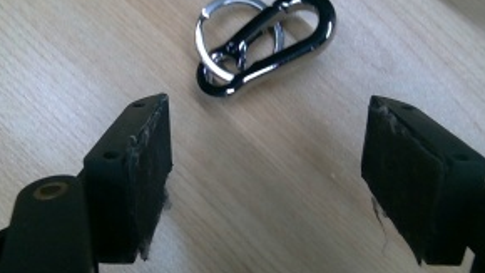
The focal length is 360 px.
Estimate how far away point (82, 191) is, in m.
0.066
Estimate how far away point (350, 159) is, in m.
0.121
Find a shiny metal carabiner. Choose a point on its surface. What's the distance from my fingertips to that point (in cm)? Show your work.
Where the fingertips would meet: at (267, 129), depth ≈ 11.2 cm
Shiny metal carabiner: at (300, 0), depth ≈ 11.5 cm
Forward = object depth - fingertip depth = 11.5 - 11.2 = 0.3 cm
Right of the fingertips ≈ 1.1 cm
Down from the fingertips ≈ -4.1 cm
Distance = √(forward² + right² + down²) = √(0.3² + 1.1² + (-4.1)²) = 4.3 cm
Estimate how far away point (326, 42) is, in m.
0.112
